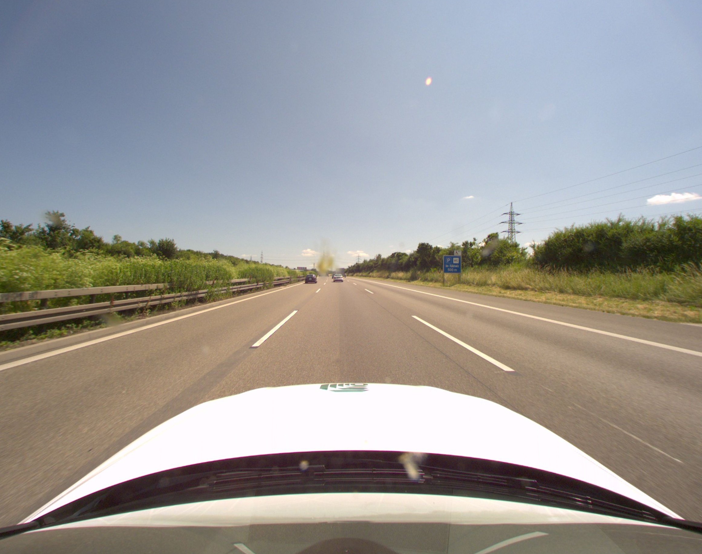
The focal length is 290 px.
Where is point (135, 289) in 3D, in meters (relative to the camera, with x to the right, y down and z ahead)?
(-7.22, 0.42, 9.59)

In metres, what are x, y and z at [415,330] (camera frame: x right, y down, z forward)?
(1.68, 1.40, 7.94)

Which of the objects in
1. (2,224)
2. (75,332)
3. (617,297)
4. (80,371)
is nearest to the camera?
(80,371)

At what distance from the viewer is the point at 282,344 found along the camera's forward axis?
6453 millimetres

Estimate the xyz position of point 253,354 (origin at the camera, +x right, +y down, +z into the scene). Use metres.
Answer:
(-1.88, 1.46, 5.61)

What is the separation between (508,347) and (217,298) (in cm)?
1370

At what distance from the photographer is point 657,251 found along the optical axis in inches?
614

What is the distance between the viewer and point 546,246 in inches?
938

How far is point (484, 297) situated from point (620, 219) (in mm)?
9362

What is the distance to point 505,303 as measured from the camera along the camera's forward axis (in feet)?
48.8

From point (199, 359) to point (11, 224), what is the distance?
38466mm

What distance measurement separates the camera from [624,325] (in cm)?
880

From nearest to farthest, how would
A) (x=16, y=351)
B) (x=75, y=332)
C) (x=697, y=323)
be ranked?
1. (x=16, y=351)
2. (x=75, y=332)
3. (x=697, y=323)

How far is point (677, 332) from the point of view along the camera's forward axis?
7628mm

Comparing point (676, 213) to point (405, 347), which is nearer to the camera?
point (405, 347)

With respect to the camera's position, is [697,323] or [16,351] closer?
[16,351]

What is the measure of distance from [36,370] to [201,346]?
252cm

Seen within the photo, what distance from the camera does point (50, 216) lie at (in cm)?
3304

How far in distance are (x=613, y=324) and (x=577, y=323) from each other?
3.19ft

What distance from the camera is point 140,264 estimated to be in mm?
11006

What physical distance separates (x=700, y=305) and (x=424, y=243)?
4075 cm

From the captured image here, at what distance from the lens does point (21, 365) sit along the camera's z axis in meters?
4.89

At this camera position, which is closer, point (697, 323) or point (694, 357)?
point (694, 357)
